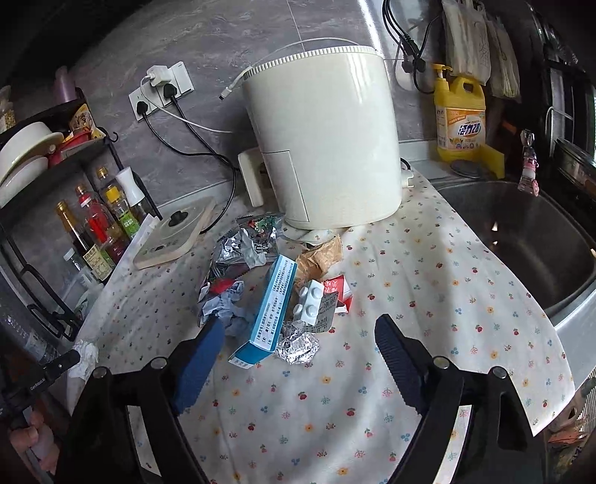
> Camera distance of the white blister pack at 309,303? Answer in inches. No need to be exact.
The depth is 7 in.
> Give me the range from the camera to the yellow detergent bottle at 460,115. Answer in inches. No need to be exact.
That's 13 in.
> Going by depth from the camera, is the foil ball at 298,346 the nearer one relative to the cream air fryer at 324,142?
yes
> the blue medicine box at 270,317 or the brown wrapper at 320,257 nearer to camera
That would be the blue medicine box.
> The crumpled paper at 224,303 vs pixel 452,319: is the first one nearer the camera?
no
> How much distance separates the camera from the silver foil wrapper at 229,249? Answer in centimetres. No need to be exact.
That's 31 cm.
